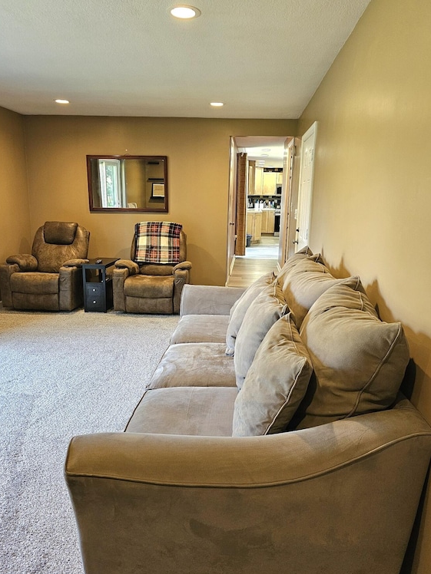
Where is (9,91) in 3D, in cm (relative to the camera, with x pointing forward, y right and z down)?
(410, -208, -197)

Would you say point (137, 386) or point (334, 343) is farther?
point (137, 386)

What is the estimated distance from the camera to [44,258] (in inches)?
207

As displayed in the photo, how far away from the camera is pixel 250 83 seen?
141 inches

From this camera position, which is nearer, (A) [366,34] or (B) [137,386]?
(A) [366,34]

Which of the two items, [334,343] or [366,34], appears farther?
[366,34]

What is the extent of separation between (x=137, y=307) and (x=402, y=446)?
13.1 ft

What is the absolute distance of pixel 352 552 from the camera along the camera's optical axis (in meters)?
1.17

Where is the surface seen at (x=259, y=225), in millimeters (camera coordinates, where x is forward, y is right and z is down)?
(12603, 1381, -1922)

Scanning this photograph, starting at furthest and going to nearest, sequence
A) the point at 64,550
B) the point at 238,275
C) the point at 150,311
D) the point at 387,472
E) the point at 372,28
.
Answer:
the point at 238,275, the point at 150,311, the point at 372,28, the point at 64,550, the point at 387,472

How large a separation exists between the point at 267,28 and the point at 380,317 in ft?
6.13

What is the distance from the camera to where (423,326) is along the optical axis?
1232 millimetres

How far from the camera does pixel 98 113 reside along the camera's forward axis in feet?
17.0

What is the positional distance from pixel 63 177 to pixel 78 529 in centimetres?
514

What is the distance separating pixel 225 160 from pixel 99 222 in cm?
194

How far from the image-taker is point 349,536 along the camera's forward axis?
1.15 meters

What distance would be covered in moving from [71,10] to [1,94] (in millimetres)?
2461

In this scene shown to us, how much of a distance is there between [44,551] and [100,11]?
2663mm

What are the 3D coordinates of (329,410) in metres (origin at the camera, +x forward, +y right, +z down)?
(1.24, 0.36, 0.39)

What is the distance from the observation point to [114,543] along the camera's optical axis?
3.92 feet

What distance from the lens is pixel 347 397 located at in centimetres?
122

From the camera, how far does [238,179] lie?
8.98 meters

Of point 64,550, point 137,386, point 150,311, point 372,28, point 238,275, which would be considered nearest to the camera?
point 64,550
